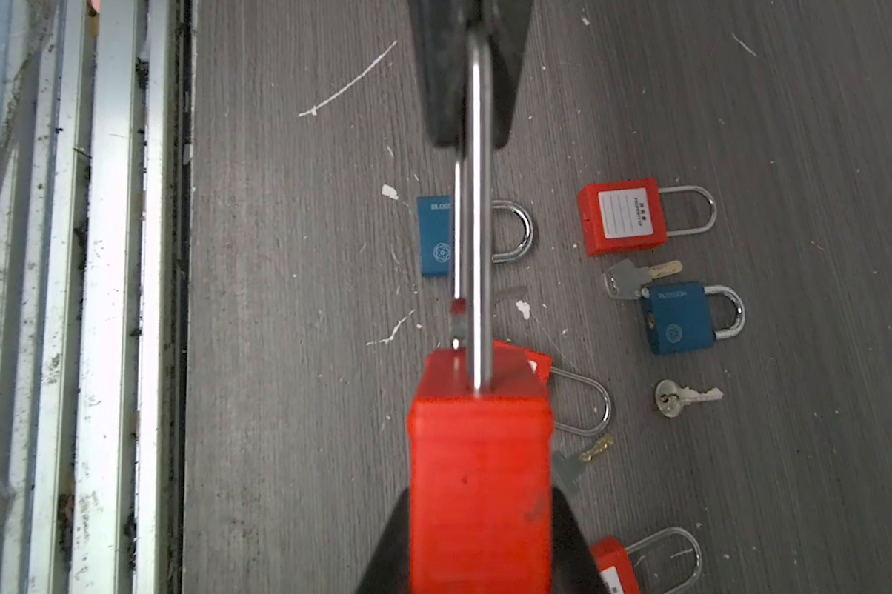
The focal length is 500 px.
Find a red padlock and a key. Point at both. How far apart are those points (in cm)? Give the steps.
Red padlock: pixel (623, 218), depth ≈ 29.9 cm
Key: pixel (672, 397), depth ≈ 29.4 cm
Difference in the image plane ≈ 10.3 cm
Depth difference = 29.9 - 29.4 = 0.5 cm
Distance = √(difference in the image plane² + depth difference²) = √(10.3² + 0.5²) = 10.3 cm
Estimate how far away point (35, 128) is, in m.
0.290
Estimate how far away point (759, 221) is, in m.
0.331
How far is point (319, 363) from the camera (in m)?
0.283
